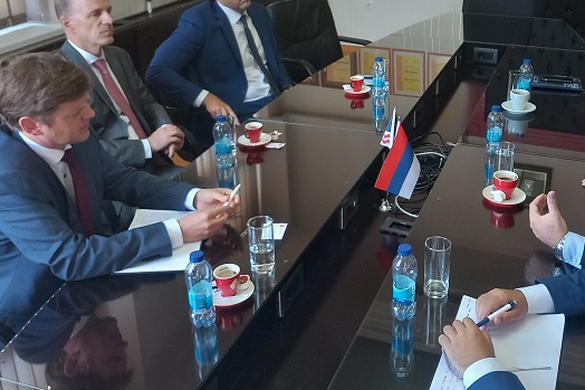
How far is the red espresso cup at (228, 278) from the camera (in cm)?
152.3
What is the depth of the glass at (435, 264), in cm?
148.1
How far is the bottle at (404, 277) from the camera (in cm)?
145.1
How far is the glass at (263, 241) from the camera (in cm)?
161.7
